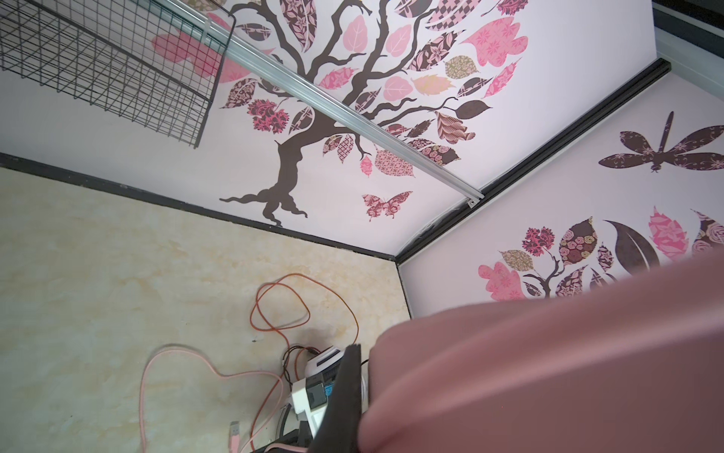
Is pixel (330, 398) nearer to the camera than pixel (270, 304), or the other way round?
pixel (330, 398)
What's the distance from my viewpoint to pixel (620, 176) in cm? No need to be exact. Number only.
65
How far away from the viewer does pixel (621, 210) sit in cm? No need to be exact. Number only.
63
